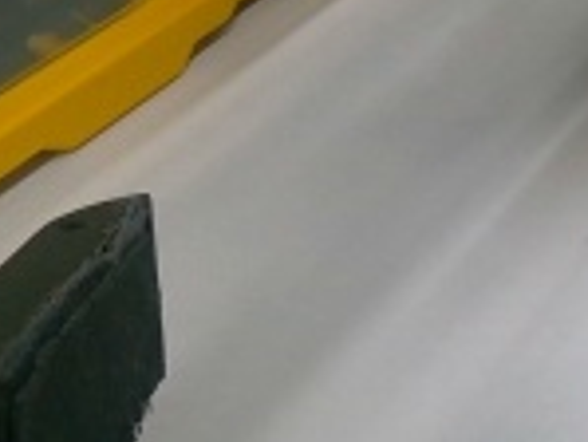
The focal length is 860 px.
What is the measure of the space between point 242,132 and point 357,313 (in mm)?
82

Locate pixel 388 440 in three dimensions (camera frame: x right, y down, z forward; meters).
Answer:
(0.025, 0.056, 0.220)

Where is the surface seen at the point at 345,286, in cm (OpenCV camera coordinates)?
(1.6, 1.9, 25.0)

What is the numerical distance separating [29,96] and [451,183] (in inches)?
5.32

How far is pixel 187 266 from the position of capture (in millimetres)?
260

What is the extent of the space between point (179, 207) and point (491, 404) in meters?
0.12

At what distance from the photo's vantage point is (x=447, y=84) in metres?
0.30

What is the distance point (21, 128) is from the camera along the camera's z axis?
0.898ft

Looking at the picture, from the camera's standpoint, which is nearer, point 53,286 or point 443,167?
point 53,286

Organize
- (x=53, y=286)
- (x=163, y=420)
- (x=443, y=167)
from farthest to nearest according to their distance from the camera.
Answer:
(x=443, y=167)
(x=163, y=420)
(x=53, y=286)

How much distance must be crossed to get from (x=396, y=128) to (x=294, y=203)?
4.6 centimetres

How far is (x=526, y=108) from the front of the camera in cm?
28.8

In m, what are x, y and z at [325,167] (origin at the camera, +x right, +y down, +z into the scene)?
(0.011, -0.018, 0.279)

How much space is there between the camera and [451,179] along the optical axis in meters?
0.27

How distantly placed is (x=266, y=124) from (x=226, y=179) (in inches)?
1.07

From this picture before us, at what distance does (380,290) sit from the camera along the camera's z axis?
248 millimetres

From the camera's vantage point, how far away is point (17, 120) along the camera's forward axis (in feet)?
0.90

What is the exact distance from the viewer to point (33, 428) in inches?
2.89

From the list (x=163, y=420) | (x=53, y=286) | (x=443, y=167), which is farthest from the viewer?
(x=443, y=167)

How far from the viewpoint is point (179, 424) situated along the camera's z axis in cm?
22.9

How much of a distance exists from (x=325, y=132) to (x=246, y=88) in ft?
0.12
